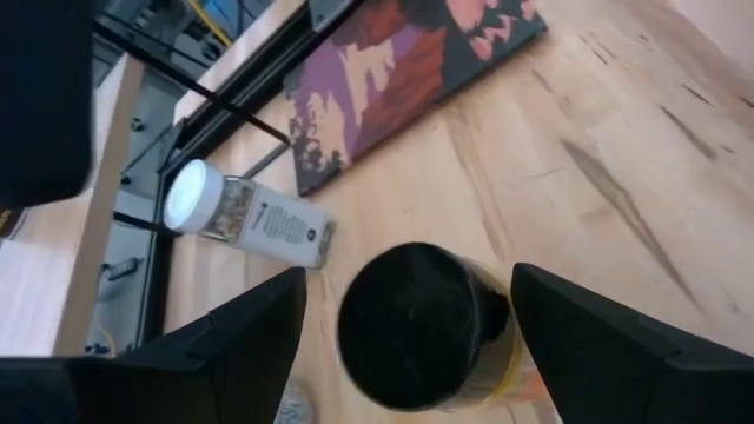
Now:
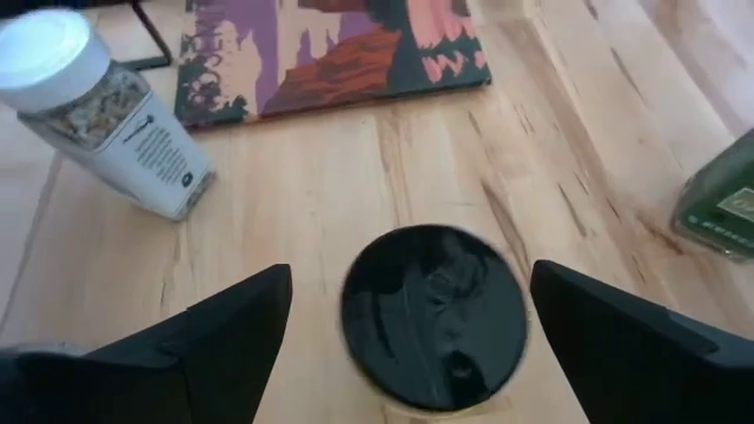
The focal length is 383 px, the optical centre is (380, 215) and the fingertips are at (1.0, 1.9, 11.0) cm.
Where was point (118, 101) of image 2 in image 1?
[238, 203]
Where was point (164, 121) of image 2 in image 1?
[275, 201]
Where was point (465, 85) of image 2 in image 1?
[521, 45]
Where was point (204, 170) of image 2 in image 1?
[322, 222]
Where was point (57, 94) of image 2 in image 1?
[204, 215]
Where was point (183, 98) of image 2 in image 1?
[300, 169]
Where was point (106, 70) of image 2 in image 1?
[222, 186]
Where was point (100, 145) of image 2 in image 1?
[239, 237]
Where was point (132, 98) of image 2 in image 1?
[247, 197]
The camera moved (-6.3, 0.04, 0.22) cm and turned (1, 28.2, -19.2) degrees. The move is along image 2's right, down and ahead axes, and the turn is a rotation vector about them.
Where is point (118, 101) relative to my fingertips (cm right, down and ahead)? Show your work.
Match in image 1: (238, 203)
Lens distortion: small
With the camera's turn undone = (238, 203) rotated by (-1, -28.2, 19.2) degrees = (-29, 101)
Parallax in x = -29 - 118 = -147 px
Pixels from centre = -29 - 380 = -409 px
Depth = (focal length · move right - pixels from centre · move ahead) / parallax = (383 · (-6.3) - (-409) · 0.22) / (-147) = (-2412.9 - (-89.98)) / (-147) = -2322.92 / (-147) = 15.8 cm
Right of the camera = (x - centre x) · depth / focal length = (118 - 380) · 15.8 / 383 = -10.8 cm
Down from the camera = (y - centre y) · depth / focal length = (101 - 215) · 15.8 / 383 = -4.7 cm
From the fingertips = (right, down, depth) - fingertips = (-10.8, -4.7, 15.8) - (1.0, 1.9, 11.0) = (-11.8, -6.6, 4.8) cm
Between the fingers? no
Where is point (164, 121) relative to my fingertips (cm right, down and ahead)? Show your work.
Match in image 1: (275, 201)
Lens distortion: small
With the camera's turn undone = (275, 201) rotated by (-1, -28.2, 19.2) degrees = (36, 121)
Parallax in x = 36 - 164 = -128 px
Pixels from centre = 36 - 380 = -344 px
Depth = (focal length · move right - pixels from centre · move ahead) / parallax = (383 · (-6.3) - (-344) · 0.22) / (-128) = (-2412.9 - (-75.68)) / (-128) = -2337.22 / (-128) = 18.3 cm
Right of the camera = (x - centre x) · depth / focal length = (164 - 380) · 18.3 / 383 = -10.3 cm
Down from the camera = (y - centre y) · depth / focal length = (121 - 215) · 18.3 / 383 = -4.5 cm
From the fingertips = (right, down, depth) - fingertips = (-10.3, -4.5, 18.3) - (1.0, 1.9, 11.0) = (-11.3, -6.4, 7.3) cm
Between the fingers? no
